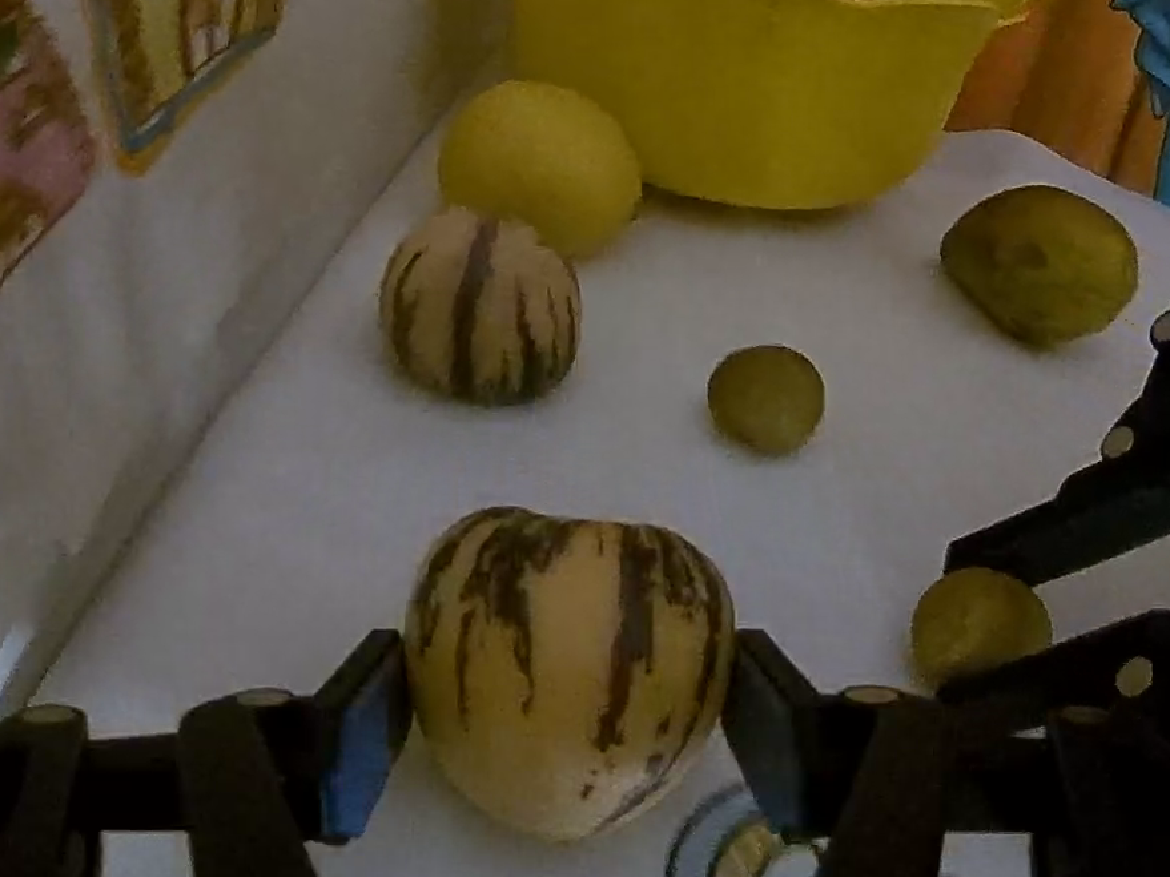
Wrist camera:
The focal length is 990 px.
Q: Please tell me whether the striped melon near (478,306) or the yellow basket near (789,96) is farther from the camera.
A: The yellow basket
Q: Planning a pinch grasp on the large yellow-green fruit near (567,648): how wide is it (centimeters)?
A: 4.7 cm
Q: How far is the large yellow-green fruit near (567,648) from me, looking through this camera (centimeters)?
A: 13.3 cm
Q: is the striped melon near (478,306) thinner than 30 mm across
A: No
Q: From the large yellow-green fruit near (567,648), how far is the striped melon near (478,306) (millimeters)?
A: 115 mm
